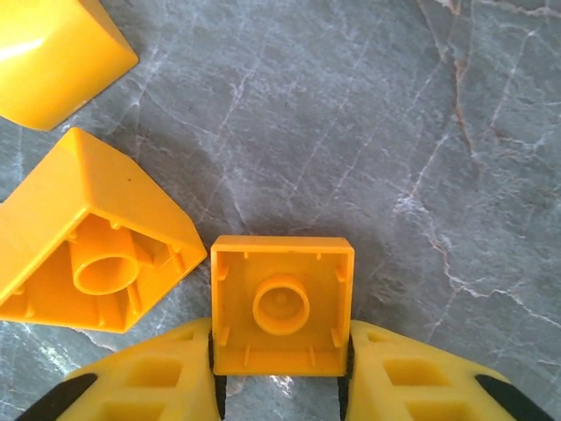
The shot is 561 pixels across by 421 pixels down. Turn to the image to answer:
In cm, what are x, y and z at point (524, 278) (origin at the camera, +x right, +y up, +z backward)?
(6.3, -1.8, -8.9)

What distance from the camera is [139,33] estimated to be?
85 mm

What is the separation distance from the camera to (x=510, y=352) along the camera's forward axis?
0.301 feet

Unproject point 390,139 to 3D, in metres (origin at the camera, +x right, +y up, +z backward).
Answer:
(0.027, 0.017, -0.085)

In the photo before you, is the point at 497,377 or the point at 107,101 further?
the point at 107,101

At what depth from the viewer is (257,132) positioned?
87 mm

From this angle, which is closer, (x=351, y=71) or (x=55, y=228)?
(x=55, y=228)

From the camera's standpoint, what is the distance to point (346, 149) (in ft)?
0.283

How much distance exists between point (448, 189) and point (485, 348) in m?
0.045

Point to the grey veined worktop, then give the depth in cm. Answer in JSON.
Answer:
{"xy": [377, 132], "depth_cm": 8.5}

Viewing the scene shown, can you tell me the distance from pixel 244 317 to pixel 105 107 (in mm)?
64

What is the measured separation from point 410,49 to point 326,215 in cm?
4.5

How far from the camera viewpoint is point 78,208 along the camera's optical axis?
0.197 ft

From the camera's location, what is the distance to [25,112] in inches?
3.15

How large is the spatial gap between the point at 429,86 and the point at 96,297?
0.097 meters

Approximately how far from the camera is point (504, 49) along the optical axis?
0.265ft

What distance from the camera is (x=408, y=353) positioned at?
7.1 cm
